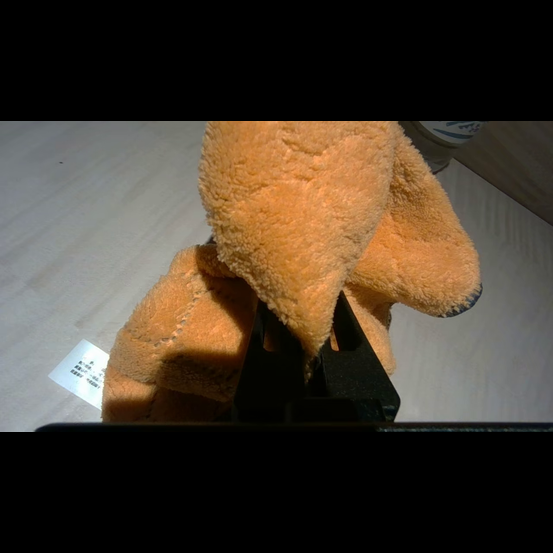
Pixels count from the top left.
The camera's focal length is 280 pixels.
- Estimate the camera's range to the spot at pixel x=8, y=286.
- 13.4 centimeters.
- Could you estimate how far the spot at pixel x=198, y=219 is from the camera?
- 17.6 centimeters.
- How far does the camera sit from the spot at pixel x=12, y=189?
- 15.4 centimeters.
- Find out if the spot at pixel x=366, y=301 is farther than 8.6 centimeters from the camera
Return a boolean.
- True
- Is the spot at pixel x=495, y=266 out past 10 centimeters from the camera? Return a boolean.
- True
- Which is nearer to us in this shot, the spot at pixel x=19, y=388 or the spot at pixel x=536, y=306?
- The spot at pixel x=19, y=388.
